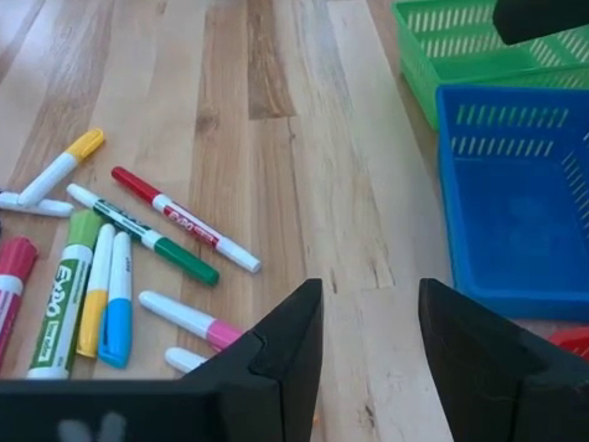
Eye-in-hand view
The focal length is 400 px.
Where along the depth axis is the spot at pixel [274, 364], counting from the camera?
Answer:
Around 6.3 cm.
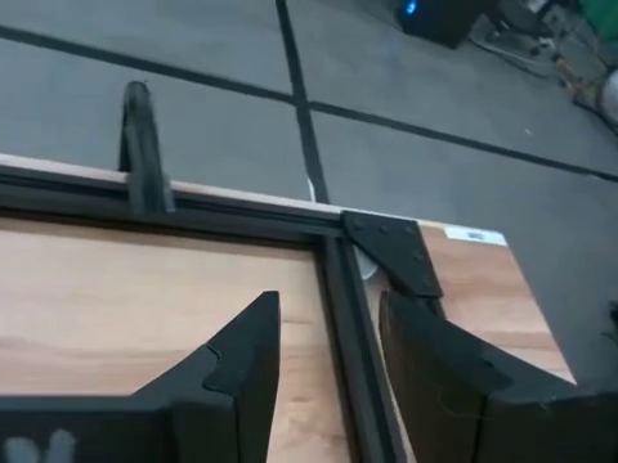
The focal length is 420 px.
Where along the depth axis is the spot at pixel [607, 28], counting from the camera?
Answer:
Around 422.0 cm.
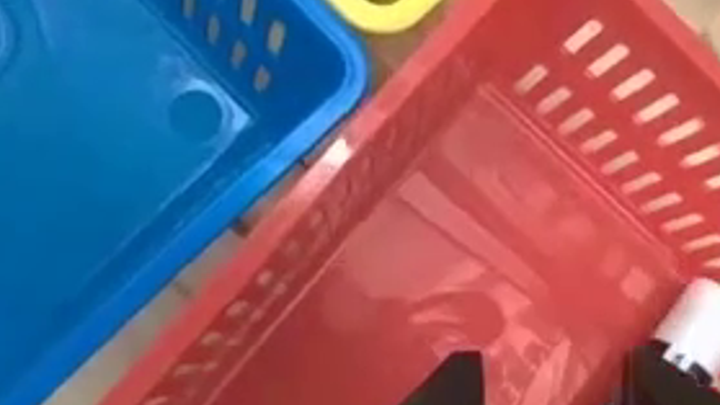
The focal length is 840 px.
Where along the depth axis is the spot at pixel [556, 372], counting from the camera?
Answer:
Around 19.5 cm.
